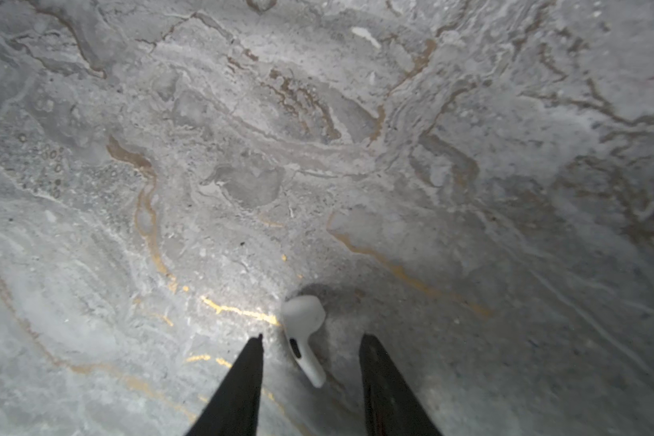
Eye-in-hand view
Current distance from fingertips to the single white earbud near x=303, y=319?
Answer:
1.3 centimetres.
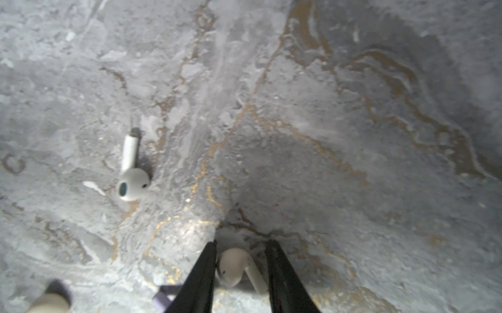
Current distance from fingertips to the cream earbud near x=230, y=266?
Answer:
0.8 centimetres.
